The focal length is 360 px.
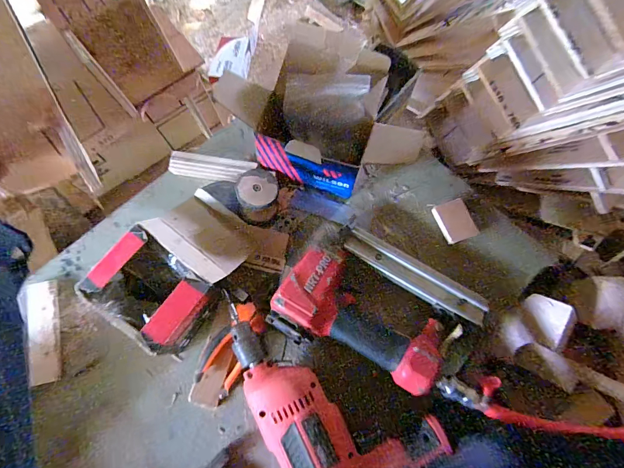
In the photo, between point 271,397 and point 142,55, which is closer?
point 271,397

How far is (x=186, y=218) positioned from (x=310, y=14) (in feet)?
2.364

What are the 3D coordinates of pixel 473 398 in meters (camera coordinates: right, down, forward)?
(0.176, 0.179, 0.393)

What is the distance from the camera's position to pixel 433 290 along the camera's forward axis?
44.3cm

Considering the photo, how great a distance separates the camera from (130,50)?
440 millimetres

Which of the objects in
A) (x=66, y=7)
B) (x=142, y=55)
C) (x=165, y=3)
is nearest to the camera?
(x=66, y=7)

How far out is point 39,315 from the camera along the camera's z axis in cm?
44.0

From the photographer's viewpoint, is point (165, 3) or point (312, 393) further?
point (165, 3)

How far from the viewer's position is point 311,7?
0.916 m

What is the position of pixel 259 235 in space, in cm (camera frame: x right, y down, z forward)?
(-6.8, 0.2, 47.3)

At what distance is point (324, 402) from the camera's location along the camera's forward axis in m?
0.381

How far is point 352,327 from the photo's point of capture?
41.3cm

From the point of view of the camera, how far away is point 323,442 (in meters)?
0.359

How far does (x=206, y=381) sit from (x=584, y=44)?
0.512 meters

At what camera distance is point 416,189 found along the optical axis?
50.6cm

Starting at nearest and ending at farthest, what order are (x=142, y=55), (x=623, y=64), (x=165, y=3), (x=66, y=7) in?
(x=623, y=64) → (x=66, y=7) → (x=142, y=55) → (x=165, y=3)

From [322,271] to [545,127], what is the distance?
0.981 feet

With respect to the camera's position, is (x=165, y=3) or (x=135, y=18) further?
(x=165, y=3)

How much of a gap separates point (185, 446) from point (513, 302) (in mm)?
452

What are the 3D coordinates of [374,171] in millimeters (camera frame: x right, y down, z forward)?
(88, -88, 506)

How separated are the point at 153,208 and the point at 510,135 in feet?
1.581

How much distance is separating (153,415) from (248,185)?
0.287 metres

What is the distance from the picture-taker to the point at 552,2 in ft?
1.056
